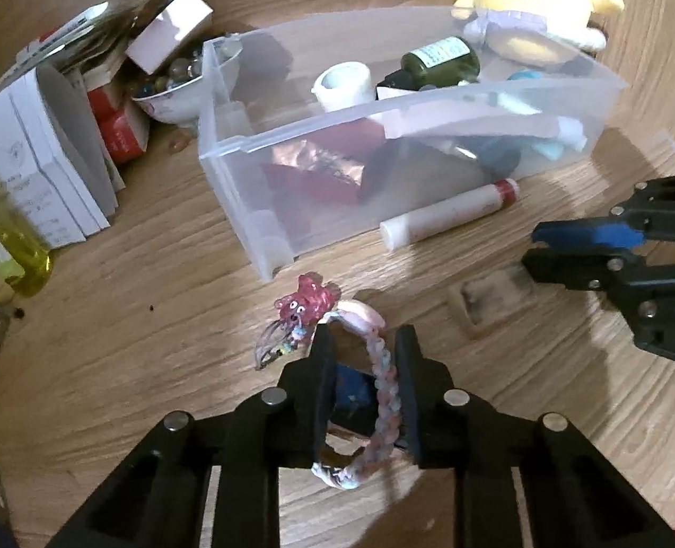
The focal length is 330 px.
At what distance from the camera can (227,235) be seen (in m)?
0.179

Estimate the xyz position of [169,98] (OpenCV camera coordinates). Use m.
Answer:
(-0.133, -0.130, 0.200)

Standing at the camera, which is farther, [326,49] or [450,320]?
[326,49]

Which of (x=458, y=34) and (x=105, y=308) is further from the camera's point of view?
(x=458, y=34)

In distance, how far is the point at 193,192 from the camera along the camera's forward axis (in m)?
0.203

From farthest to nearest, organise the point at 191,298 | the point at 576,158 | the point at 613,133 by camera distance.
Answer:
the point at 613,133 → the point at 576,158 → the point at 191,298

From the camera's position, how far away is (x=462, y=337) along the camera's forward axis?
0.133 metres

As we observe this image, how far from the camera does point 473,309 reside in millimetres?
128

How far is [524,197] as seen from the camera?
0.561 feet

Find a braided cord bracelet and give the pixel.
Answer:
(386, 404)

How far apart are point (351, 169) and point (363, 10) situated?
6.79 inches

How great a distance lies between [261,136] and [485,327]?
0.113 m

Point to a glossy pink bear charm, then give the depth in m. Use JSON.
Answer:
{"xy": [304, 306], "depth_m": 0.146}

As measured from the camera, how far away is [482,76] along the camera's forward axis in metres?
0.263

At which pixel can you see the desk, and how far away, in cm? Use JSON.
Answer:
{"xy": [118, 330], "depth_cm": 15.2}

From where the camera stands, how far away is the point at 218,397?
0.130m

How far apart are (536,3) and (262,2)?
11.11 inches

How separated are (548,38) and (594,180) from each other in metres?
0.123

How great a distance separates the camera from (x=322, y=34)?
19.8 cm

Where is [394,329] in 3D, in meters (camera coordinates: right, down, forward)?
(0.025, 0.024, 0.139)
